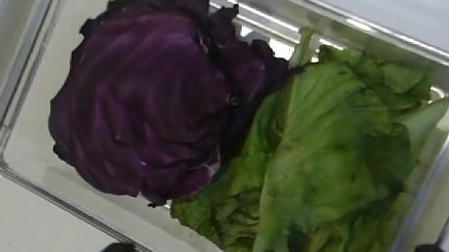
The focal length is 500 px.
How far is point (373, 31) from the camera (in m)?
0.233
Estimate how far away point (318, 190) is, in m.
0.229
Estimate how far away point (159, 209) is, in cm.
27.6
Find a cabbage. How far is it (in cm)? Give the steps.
Location: (145, 110)
Endpoints: (89, 184), (210, 11)
Size in the image = √((210 − 89)² + (184 − 11)²) = 211 px
True size ≈ 10.5 cm
Depth = focal length × true size / size in the image = 500 × 10.5 / 211 = 24.9 cm
